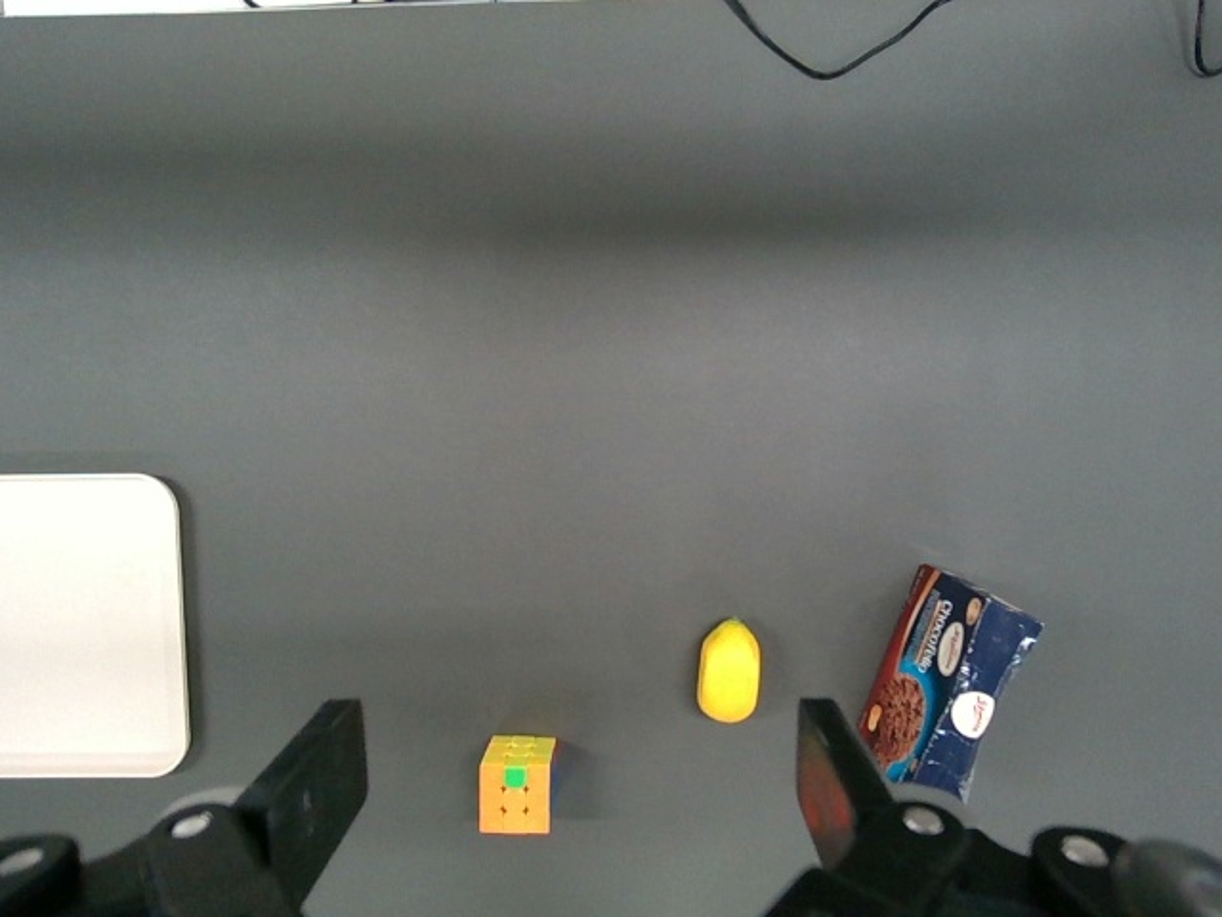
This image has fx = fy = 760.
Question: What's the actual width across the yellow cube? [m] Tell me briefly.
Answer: Looks like 0.053 m.

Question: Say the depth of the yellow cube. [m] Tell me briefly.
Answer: The depth is 0.579 m.

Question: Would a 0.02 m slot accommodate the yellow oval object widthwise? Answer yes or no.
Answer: No.

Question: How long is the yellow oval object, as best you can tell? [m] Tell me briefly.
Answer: Around 0.079 m long.

